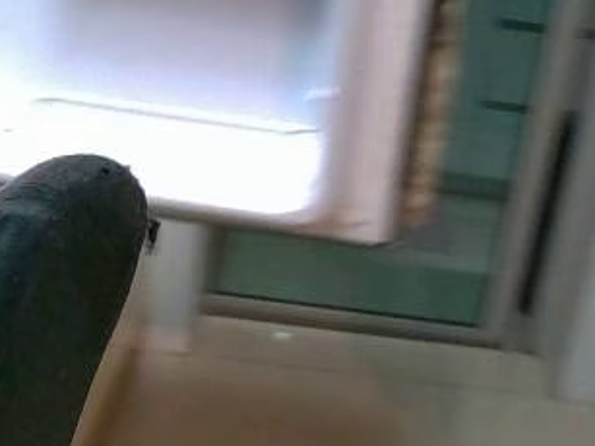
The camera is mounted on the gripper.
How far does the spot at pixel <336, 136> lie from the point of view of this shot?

~50.9 centimeters

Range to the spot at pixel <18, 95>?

~58.2 centimeters

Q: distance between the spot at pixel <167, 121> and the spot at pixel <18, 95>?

~11.4 centimeters

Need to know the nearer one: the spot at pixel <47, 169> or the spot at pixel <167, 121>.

The spot at pixel <47, 169>

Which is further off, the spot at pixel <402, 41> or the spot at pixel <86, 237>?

The spot at pixel <402, 41>

